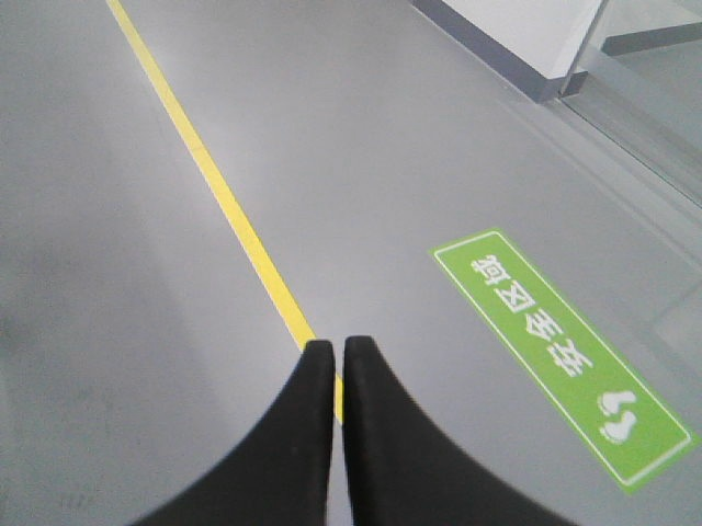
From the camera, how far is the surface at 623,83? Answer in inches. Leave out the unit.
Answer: 83.6
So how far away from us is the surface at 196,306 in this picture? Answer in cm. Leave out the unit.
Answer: 134.9
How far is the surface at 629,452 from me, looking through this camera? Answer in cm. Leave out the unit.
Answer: 124.1
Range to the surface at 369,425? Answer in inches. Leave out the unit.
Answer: 3.2
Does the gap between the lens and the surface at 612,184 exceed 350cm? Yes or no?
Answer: no
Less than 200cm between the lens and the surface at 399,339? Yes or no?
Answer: yes
